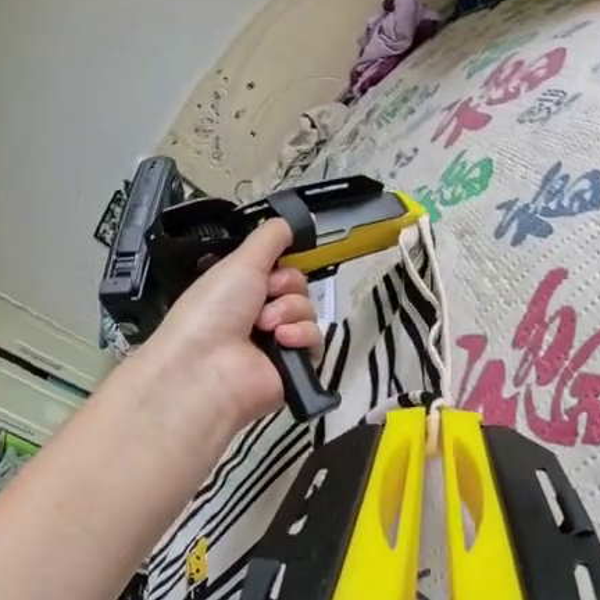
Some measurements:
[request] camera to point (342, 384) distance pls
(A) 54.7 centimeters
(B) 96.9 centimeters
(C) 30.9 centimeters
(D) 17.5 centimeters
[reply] C
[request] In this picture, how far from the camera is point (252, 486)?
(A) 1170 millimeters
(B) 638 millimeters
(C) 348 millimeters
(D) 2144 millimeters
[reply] C
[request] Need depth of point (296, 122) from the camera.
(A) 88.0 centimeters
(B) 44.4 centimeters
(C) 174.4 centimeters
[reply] C
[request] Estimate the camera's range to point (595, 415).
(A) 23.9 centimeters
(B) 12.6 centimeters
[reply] B
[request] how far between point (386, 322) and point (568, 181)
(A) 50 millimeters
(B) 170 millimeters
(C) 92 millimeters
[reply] B
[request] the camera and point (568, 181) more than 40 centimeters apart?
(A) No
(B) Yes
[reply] A
